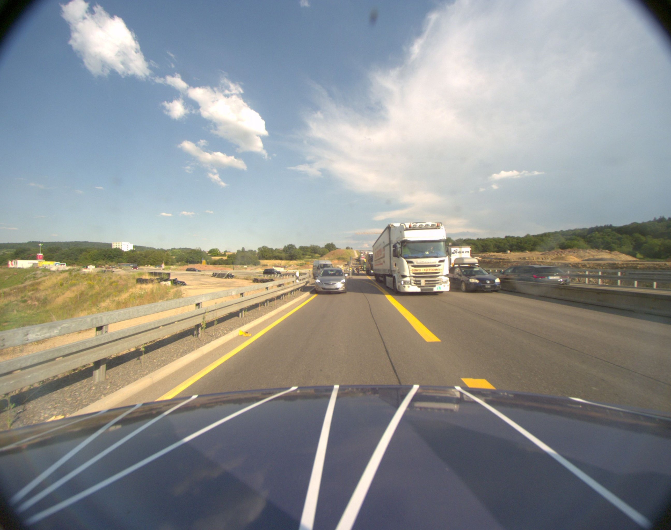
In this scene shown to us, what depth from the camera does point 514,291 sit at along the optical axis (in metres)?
12.3

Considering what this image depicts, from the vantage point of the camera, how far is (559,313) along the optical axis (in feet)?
25.1

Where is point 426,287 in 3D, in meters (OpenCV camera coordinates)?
(4.43, 0.99, 11.61)

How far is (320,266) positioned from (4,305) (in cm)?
5777

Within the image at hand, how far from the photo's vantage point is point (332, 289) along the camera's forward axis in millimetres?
12495

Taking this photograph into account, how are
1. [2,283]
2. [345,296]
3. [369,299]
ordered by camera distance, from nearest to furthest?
[369,299] < [345,296] < [2,283]

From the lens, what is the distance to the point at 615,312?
7.52 meters

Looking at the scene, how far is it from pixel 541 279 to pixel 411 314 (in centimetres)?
857

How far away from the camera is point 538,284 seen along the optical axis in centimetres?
1190

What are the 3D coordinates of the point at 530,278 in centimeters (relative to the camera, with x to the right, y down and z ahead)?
(1011, 59, 1227)

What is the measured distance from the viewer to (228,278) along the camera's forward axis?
50373 mm

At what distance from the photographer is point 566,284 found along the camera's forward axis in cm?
1042

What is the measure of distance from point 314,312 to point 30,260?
123 m

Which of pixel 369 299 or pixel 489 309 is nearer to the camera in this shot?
pixel 489 309

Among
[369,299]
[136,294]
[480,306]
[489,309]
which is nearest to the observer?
[489,309]

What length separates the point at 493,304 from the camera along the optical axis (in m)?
9.52

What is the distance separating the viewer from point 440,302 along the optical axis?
32.7ft

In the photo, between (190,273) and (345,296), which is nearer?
(345,296)

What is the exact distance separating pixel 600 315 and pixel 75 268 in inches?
3700

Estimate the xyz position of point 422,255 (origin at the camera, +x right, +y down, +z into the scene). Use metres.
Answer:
(4.37, -0.60, 12.05)

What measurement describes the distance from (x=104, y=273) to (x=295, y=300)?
214 feet

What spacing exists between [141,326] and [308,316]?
4762mm
